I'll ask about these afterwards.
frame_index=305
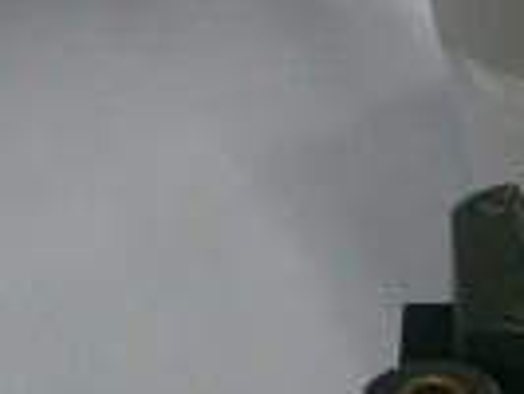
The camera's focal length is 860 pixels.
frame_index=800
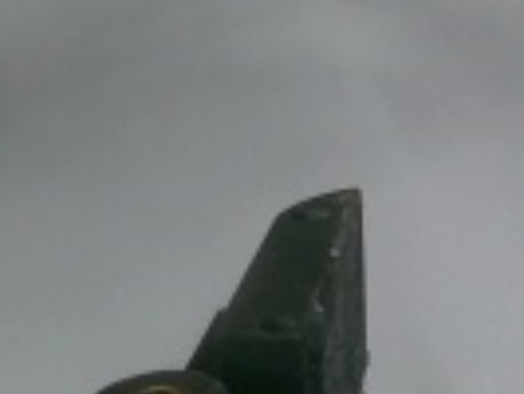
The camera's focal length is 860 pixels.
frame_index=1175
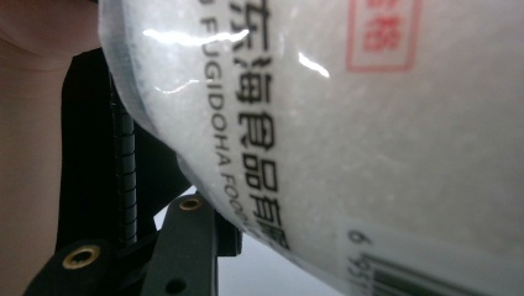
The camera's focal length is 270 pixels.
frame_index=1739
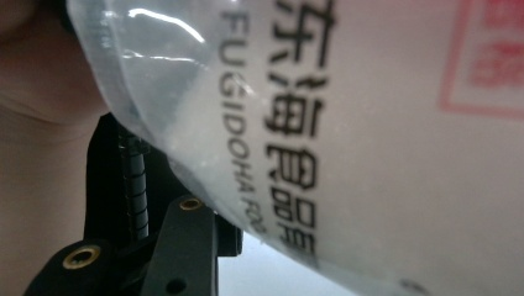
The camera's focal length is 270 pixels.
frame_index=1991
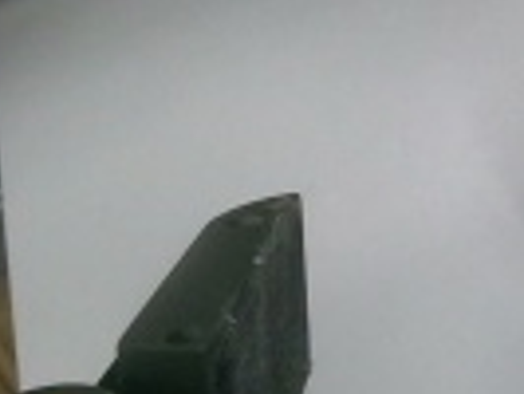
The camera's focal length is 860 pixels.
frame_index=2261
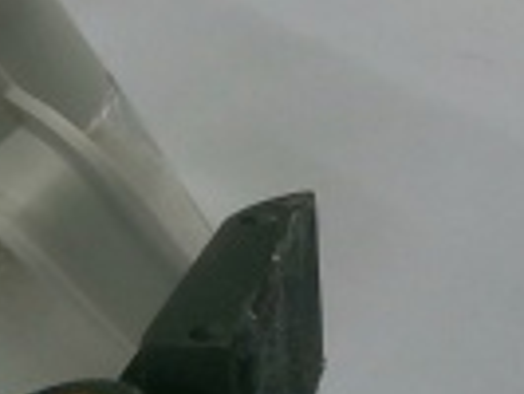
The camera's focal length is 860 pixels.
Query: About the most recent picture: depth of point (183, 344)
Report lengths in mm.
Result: 74
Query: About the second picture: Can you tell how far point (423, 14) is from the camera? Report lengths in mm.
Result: 295
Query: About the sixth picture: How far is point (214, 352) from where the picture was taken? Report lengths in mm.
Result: 73
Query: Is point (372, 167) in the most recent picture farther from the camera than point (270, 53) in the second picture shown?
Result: no
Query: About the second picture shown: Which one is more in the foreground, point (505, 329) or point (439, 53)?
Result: point (505, 329)
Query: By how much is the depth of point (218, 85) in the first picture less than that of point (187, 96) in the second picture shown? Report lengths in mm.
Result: 78
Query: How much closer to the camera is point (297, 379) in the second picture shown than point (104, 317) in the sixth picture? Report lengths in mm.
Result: 90
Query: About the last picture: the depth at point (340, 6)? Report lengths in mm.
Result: 307
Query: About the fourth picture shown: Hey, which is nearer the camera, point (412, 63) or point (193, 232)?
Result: point (412, 63)
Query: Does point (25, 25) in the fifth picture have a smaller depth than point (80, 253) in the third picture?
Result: no
